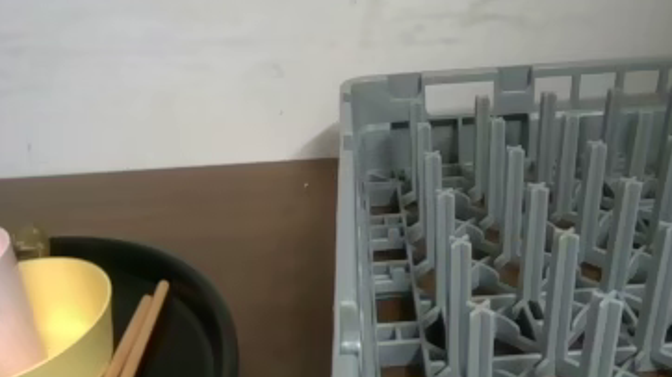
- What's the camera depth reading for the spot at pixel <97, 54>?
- 60.1 cm
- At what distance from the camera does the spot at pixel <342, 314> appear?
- 23.0 cm
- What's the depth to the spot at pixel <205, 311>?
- 39.3 cm
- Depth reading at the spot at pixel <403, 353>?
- 33.4 cm
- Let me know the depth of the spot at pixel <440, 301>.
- 35.5 cm
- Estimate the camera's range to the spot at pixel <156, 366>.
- 36.2 cm
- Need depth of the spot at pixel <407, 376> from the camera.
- 32.7 cm
